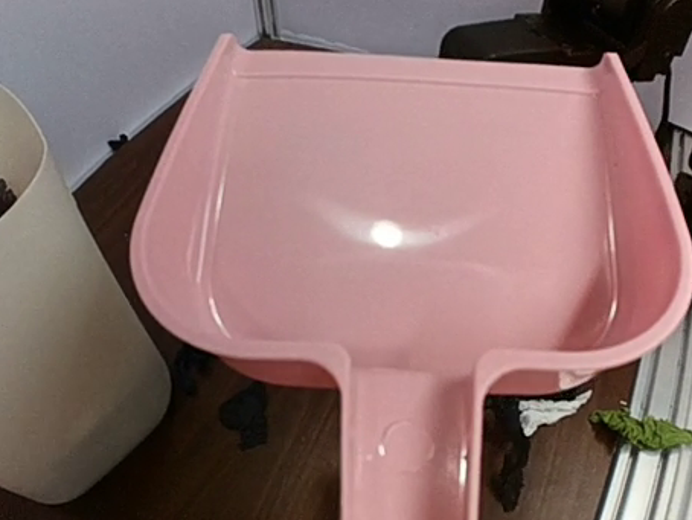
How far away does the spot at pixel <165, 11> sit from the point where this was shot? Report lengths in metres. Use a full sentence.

The depth of the spot at pixel <165, 11> is 0.696 m.

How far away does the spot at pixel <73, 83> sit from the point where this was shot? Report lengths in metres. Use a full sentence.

The depth of the spot at pixel <73, 83> is 0.609 m.

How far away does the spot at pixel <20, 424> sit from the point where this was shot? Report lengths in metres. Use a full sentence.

The depth of the spot at pixel <20, 424> is 0.277 m.

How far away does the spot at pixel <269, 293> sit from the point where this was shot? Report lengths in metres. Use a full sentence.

The depth of the spot at pixel <269, 293> is 0.142 m.

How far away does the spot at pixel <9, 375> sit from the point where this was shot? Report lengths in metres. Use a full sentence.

The depth of the spot at pixel <9, 375> is 0.254 m.

